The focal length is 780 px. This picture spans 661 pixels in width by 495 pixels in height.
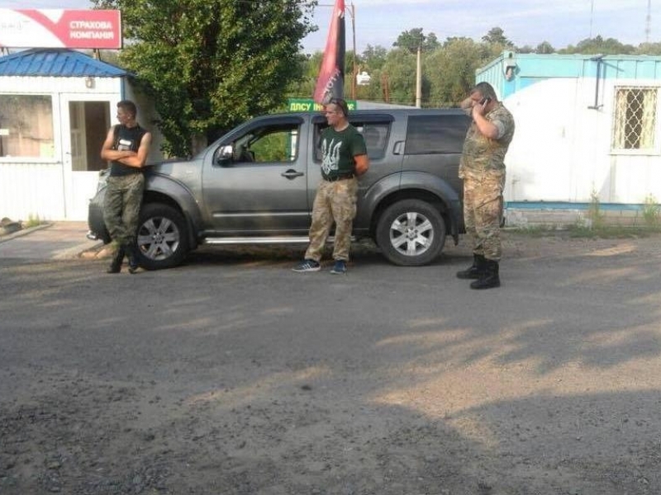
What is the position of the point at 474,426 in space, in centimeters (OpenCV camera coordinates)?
(80, 100, 437)

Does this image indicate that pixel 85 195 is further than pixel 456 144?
Yes

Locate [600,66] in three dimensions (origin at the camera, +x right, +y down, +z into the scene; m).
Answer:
(4.38, -2.95, 12.78)

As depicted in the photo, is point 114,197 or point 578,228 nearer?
point 114,197

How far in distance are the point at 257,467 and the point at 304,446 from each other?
1.09ft

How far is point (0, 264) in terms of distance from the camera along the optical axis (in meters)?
9.41

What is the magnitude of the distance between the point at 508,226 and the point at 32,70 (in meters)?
8.25

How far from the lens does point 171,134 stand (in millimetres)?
14478

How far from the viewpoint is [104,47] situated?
13.4m

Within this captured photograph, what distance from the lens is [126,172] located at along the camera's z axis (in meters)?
8.60

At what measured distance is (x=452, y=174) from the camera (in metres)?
9.00

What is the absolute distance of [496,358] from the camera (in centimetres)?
559

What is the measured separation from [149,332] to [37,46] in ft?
28.8

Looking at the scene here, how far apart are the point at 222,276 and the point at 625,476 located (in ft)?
18.2

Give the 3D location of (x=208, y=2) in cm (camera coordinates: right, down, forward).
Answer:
(-211, -424, 1352)

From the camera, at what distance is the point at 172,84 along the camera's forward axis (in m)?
13.9

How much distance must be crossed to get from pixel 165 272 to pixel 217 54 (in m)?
6.40

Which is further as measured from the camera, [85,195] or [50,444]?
[85,195]

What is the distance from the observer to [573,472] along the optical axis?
12.6 feet

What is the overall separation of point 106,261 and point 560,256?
19.0 feet

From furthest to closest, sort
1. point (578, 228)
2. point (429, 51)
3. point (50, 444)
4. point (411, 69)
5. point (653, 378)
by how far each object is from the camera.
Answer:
point (429, 51), point (411, 69), point (578, 228), point (653, 378), point (50, 444)

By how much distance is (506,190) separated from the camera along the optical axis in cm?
1315

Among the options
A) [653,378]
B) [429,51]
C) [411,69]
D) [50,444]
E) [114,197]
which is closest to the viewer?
[50,444]
